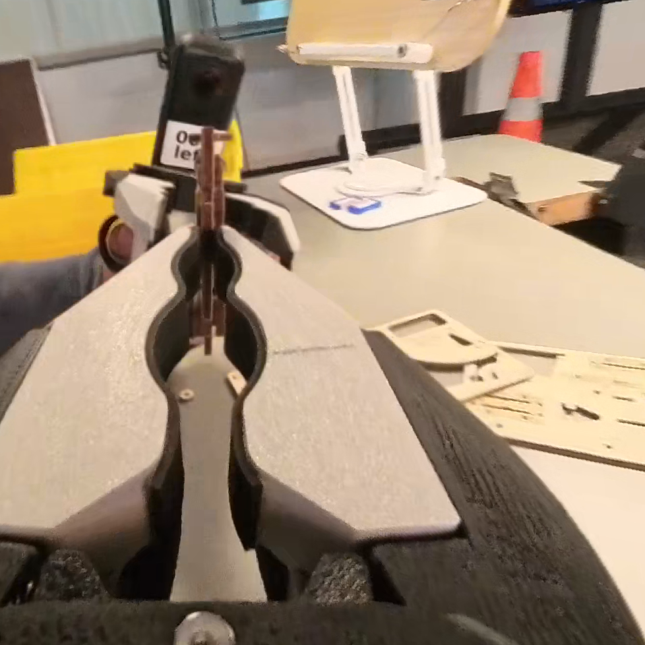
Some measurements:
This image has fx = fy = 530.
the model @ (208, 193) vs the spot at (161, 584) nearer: the model @ (208, 193)
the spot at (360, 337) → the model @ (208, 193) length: 64 millimeters
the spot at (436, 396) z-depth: 90 millimeters
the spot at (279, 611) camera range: 56 millimeters
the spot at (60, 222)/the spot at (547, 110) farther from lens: the spot at (547, 110)
